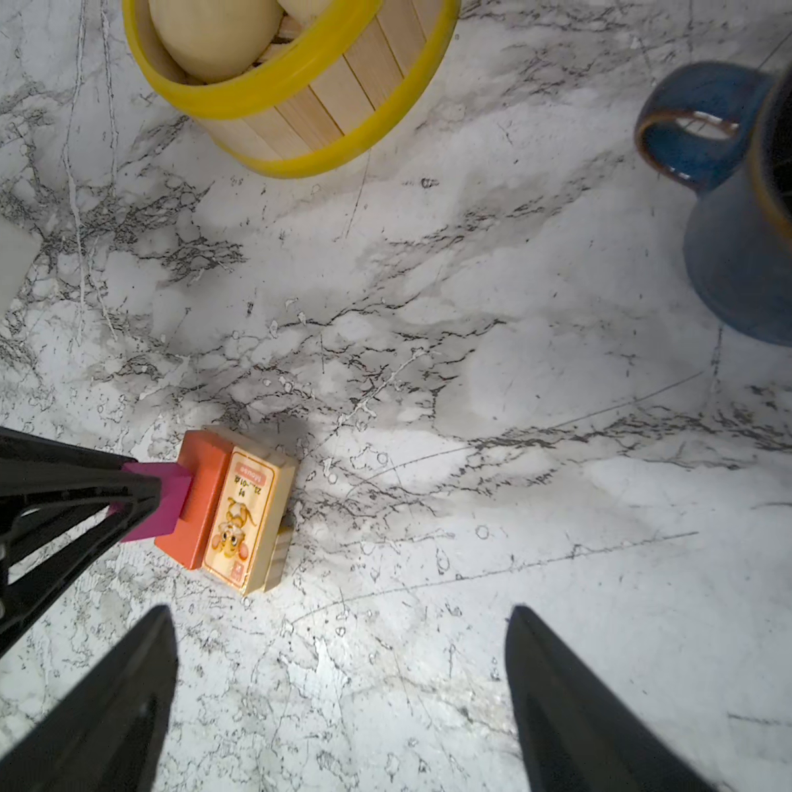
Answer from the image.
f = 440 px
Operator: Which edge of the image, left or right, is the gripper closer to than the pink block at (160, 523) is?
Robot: right
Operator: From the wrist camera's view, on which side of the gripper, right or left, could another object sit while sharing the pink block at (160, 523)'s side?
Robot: left
